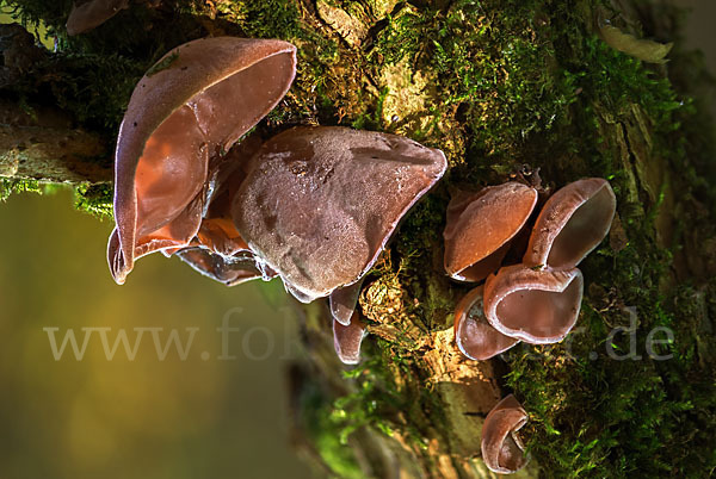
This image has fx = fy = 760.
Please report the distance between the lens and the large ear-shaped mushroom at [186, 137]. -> 0.171 m.
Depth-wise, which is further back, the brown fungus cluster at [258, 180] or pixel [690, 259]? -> Pixel [690, 259].
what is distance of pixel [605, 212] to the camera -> 0.188 m.
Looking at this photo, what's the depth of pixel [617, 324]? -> 0.207 m.
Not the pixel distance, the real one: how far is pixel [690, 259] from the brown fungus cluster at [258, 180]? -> 0.134 m.
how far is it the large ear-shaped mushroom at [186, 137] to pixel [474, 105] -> 0.076 m.
